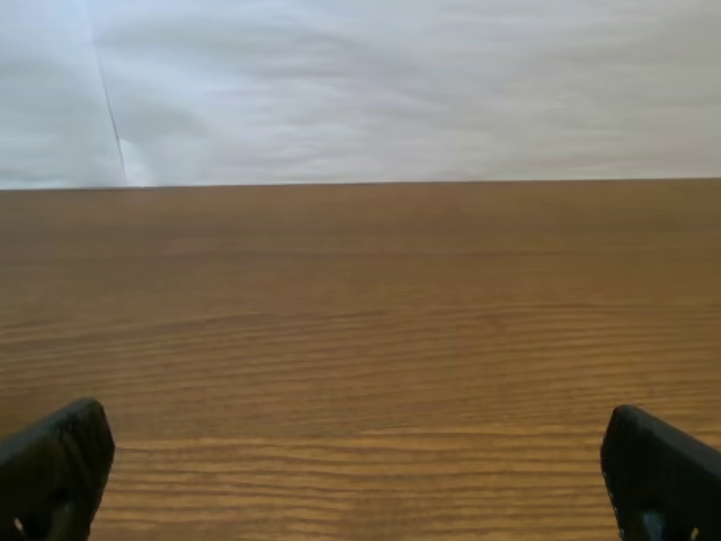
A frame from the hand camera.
Give the depth of the white wall at (x=402, y=80) relative to the camera. (Unit: centimeters) Tell me briefly.
Around 56.9 cm.

Pixel (x=522, y=491) is how far from the camera? (Unit: centimeters) Tell me briefly.
The camera is 28.1 cm from pixel (x=522, y=491).

Tell me whether pixel (x=276, y=96) is closer to the camera than pixel (x=416, y=281).
No

What depth does the camera see pixel (x=256, y=215) at? (Unit: centimeters) Tell me briefly.
It's about 55.8 cm away.

How far from the camera would you say pixel (x=376, y=47) is? (Unit: centimeters) Tell me briefly.
54.8 cm or so.

I need to know if pixel (x=616, y=234) is closer than 22 cm to the camera.
No

